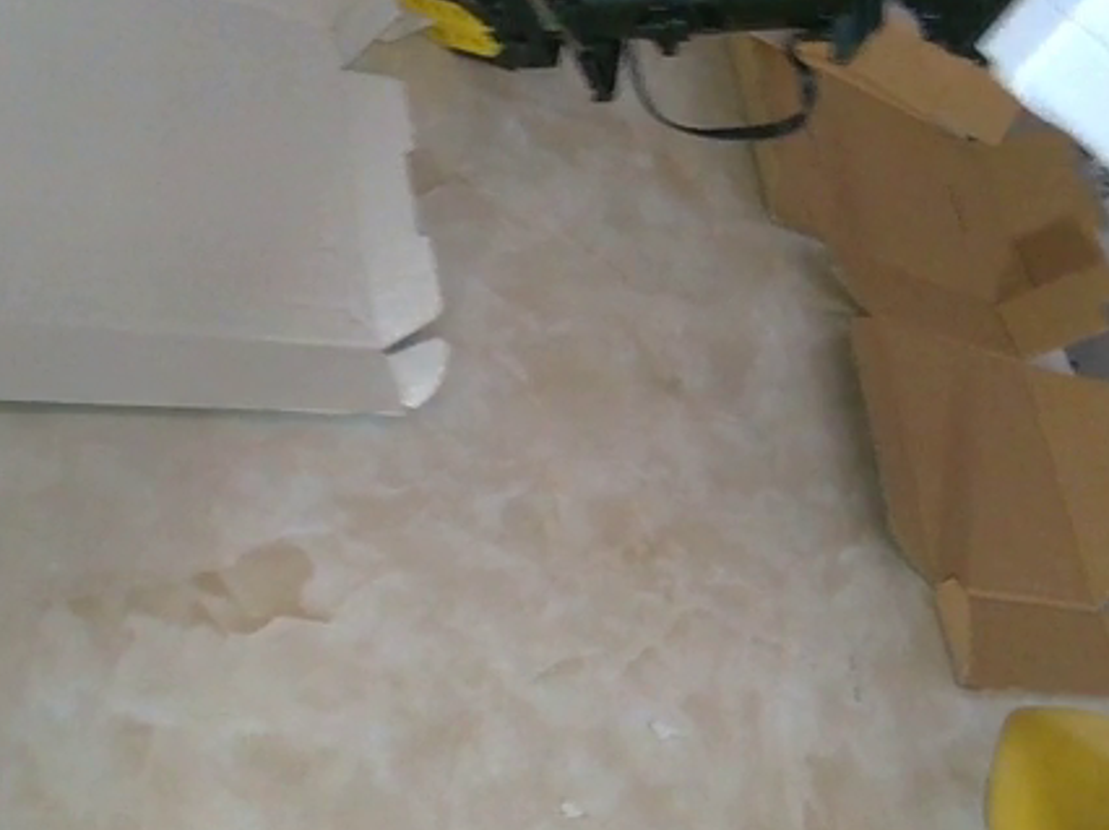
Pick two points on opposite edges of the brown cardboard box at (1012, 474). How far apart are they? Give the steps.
Physical span ≈ 19.6 cm
Edges: (981, 351), (1069, 692)
Span in the image = √((1069 − 981)² + (692 − 351)²) = 352 px
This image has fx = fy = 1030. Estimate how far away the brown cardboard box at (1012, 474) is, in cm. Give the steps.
Distance = focal length × physical span ÷ span in the image = 1030 × 19.6 ÷ 352 = 57.4 cm
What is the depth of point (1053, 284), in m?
0.67
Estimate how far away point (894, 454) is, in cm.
50.9
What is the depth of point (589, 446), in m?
0.42
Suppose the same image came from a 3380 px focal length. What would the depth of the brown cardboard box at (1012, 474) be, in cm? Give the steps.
Distance = focal length × physical span ÷ span in the image = 3380 × 19.6 ÷ 352 = 188.2 cm
